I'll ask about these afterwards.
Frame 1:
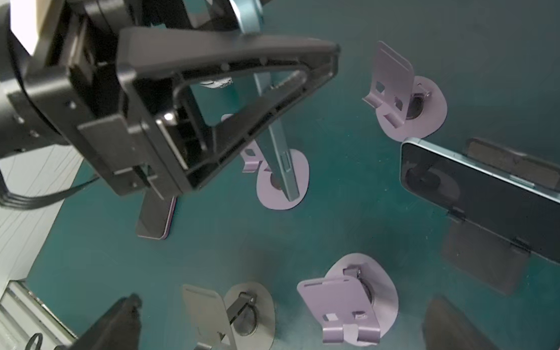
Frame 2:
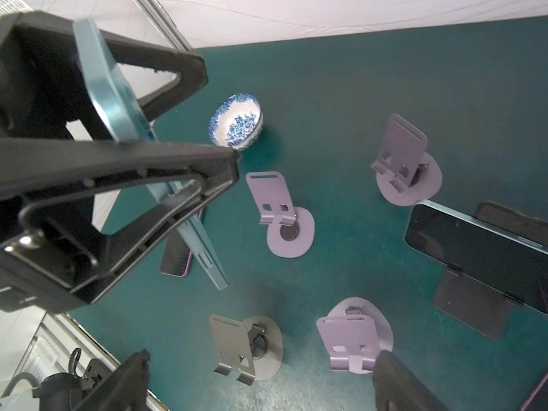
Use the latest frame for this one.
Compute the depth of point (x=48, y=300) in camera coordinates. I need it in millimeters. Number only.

95

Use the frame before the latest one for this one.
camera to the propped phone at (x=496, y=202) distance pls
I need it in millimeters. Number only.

288

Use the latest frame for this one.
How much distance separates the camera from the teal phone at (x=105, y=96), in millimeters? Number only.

81

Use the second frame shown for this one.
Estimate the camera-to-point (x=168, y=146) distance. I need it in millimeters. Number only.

90

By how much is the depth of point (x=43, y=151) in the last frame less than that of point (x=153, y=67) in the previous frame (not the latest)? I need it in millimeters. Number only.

25

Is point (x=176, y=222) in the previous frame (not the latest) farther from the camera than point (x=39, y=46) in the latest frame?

Yep

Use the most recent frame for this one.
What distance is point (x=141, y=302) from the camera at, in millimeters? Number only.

543

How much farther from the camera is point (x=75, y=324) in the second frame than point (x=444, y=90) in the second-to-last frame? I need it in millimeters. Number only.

181

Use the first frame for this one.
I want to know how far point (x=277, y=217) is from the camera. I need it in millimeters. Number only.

478

